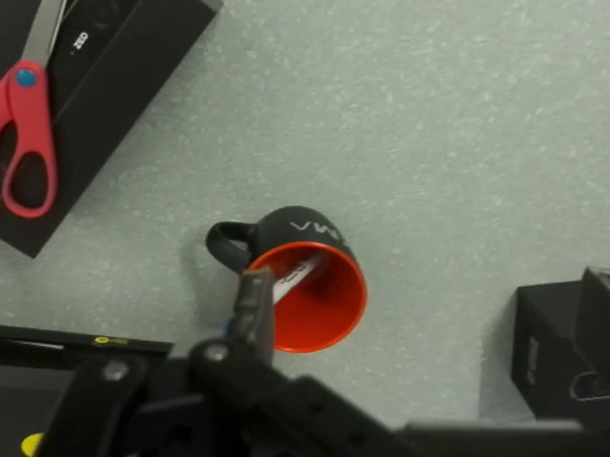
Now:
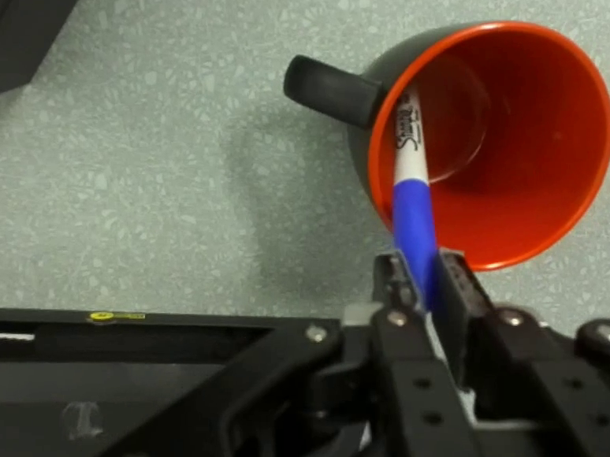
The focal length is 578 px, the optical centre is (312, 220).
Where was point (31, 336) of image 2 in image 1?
[61, 347]
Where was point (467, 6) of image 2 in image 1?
[325, 185]
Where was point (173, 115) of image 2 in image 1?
[149, 233]
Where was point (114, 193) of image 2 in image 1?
[113, 272]
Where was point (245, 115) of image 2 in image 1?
[191, 235]
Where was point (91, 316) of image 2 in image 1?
[95, 339]
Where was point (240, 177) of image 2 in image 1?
[187, 268]
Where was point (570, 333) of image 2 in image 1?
[392, 370]
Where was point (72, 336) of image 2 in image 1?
[83, 352]
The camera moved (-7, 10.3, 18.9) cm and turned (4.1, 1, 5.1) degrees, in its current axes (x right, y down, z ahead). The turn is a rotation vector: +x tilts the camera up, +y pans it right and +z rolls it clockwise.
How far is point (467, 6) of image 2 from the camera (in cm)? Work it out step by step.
In image 1: (325, 185)
Lens distortion: small
Corrected for the turn = (325, 185) rotated by (-4.1, -1, -5.1) degrees = (314, 226)
Shift in y = 226 - 6 = 220 px
Pixels from centre = 226 - 220 = 6 px
Depth = (focal length · move down - pixels from centre · move ahead) / shift = (578 · 10.3 - 6 · 18.9) / 220 = (5953.4 - 113.4) / 220 = 5840 / 220 = 26.5 cm
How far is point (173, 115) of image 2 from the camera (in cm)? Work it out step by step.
In image 1: (149, 233)
Lens distortion: small
Corrected for the turn = (149, 233) rotated by (-4.1, -1, -5.1) degrees = (141, 290)
Shift in y = 290 - 115 = 175 px
Pixels from centre = 290 - 220 = 70 px
Depth = (focal length · move down - pixels from centre · move ahead) / shift = (578 · 10.3 - 70 · 18.9) / 175 = (5953.4 - 1323) / 175 = 4630.4 / 175 = 26.5 cm
